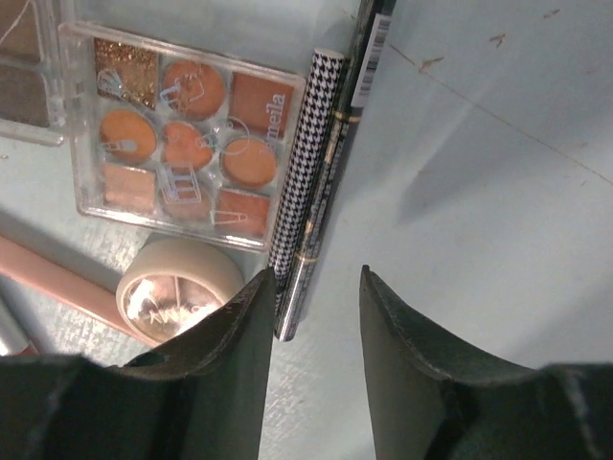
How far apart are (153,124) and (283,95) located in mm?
44

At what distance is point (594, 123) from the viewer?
132 millimetres

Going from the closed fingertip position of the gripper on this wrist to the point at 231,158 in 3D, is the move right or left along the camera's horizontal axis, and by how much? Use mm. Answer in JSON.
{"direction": "left", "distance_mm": 29}

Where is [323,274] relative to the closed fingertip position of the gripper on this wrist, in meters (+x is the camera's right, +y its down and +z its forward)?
(0.004, 0.002, 0.025)

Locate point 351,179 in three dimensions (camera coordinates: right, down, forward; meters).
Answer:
(0.016, -0.018, 0.149)

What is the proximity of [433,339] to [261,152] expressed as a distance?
85mm

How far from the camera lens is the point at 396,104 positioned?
13.2 cm

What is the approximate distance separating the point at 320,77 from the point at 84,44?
7.2cm

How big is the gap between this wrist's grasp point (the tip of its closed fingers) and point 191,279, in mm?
48

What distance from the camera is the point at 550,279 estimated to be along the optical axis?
16.9 centimetres

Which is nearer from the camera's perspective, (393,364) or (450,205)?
(393,364)

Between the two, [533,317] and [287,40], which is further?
[533,317]

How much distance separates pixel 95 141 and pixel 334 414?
184 mm

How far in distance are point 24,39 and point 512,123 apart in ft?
0.51

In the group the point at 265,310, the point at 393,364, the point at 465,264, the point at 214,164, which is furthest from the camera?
the point at 465,264

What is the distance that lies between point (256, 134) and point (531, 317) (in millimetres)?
145

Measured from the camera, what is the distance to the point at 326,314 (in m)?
0.19

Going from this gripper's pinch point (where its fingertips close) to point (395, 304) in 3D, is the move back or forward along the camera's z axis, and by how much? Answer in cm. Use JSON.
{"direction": "back", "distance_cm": 4.5}

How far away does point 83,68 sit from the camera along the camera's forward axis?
129 mm

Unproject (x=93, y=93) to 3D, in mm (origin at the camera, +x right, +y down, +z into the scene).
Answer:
(-68, -44, 133)

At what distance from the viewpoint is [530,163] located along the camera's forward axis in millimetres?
141

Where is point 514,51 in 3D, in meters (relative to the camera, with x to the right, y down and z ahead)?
(0.063, -0.054, 0.121)

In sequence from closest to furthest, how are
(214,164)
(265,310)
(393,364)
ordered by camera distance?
(393,364), (265,310), (214,164)

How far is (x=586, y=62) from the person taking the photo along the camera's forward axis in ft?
0.40

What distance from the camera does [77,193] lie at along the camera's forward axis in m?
0.15

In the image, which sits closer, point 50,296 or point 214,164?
point 214,164

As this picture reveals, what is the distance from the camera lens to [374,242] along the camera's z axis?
6.44 inches
